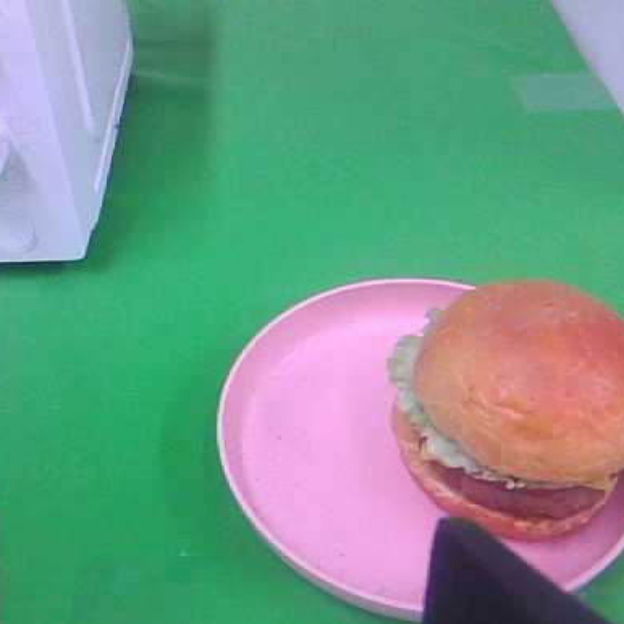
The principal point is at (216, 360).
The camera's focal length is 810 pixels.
Q1. quick one: x, y, z of the burger from the camera in mm? axes x right, y down, z forward.
A1. (128, 19, 335)

